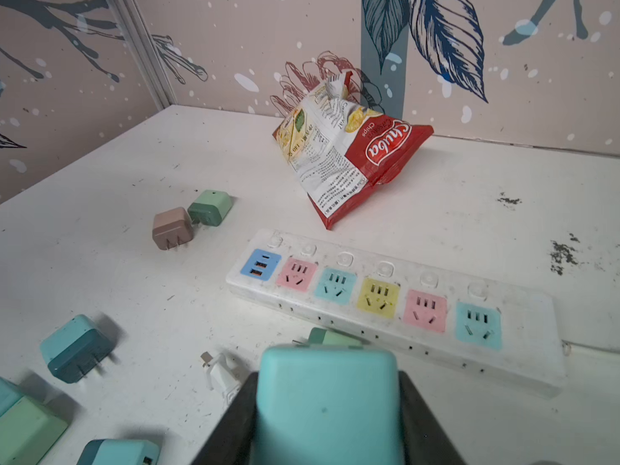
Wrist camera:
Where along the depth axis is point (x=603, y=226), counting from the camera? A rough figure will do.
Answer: 0.31 m.
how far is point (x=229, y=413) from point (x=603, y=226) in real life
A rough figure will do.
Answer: 0.44 m.
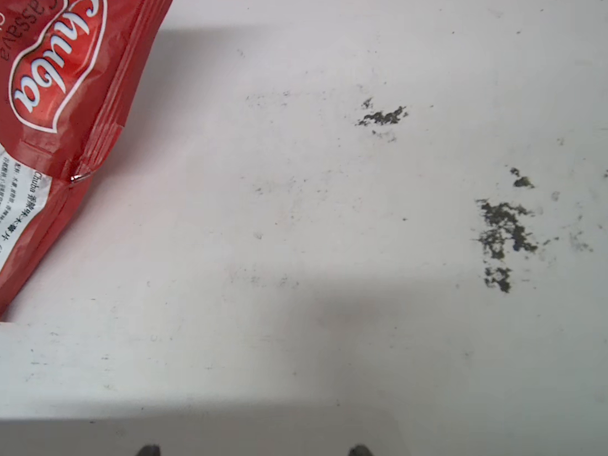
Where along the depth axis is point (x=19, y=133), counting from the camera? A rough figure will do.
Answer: 0.17 m.
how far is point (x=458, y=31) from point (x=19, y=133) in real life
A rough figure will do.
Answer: 0.27 m.
